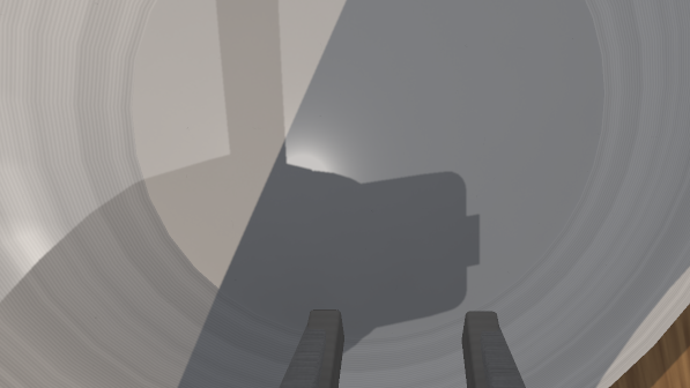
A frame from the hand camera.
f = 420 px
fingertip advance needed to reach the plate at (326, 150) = 0.034 m
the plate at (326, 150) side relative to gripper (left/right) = left
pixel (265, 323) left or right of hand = left
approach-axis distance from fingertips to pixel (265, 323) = 0.011 m
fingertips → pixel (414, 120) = 0.060 m
